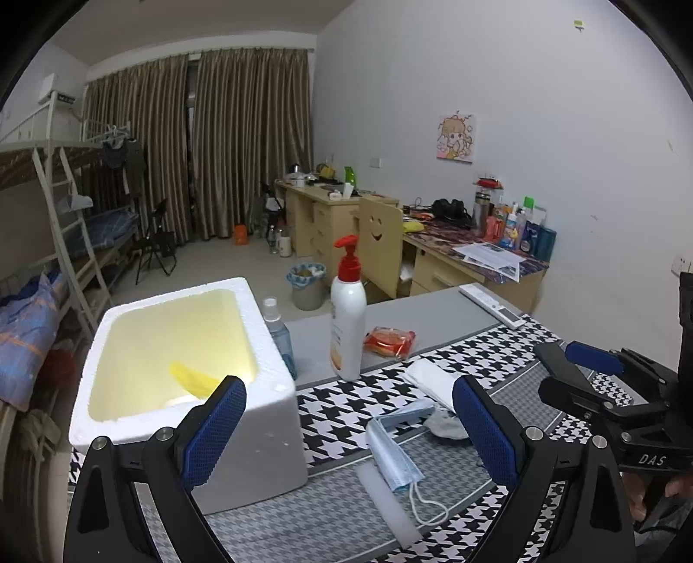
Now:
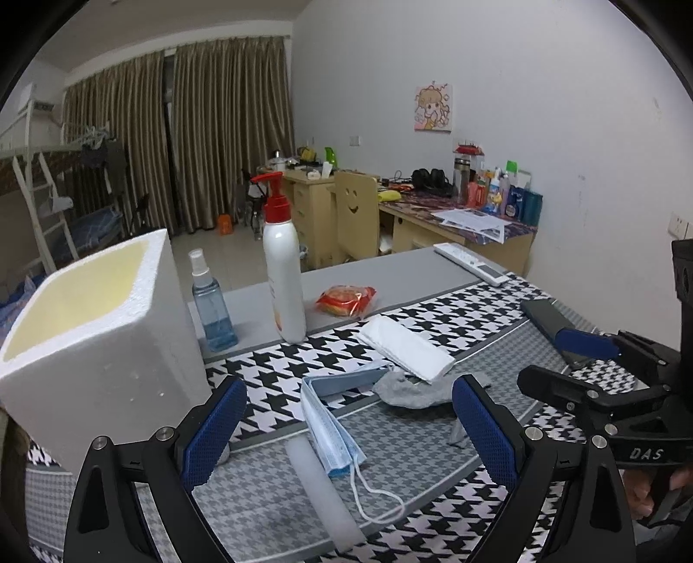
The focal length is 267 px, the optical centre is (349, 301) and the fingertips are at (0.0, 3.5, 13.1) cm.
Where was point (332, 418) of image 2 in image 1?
[398, 448]
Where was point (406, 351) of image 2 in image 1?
[445, 390]
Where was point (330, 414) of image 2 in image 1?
[396, 445]
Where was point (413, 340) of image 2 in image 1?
[448, 380]
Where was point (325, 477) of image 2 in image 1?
[389, 493]
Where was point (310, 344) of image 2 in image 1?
[363, 382]
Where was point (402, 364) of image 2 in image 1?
[440, 401]
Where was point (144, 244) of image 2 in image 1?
[225, 293]
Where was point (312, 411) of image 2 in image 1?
[379, 442]
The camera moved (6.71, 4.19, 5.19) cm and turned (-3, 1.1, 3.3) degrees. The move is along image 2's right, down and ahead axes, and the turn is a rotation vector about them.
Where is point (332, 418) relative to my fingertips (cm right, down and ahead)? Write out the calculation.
Same point in image 1: (398, 448)
Lens distortion: too large to triangulate
Depth ~ 19.7 cm
Right of the camera ~ -1.3 cm
Down from the camera ~ 9.3 cm
Offset = (right, down, depth) - fingertips = (-1.3, 9.3, 19.7) - (0.0, 3.5, 13.1) = (-1.3, 5.8, 6.6) cm
Would the fingertips close on that exact spot? no
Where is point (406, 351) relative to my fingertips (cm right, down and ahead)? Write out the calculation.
Same point in image 1: (445, 390)
Lens distortion: too large to triangulate
Depth ~ 29.1 cm
Right of the camera ~ 6.5 cm
Down from the camera ~ 5.6 cm
Offset = (right, down, depth) - fingertips = (6.5, 5.6, 29.1) - (0.0, 3.5, 13.1) = (6.5, 2.1, 16.0) cm
Would the fingertips close on that exact spot? no
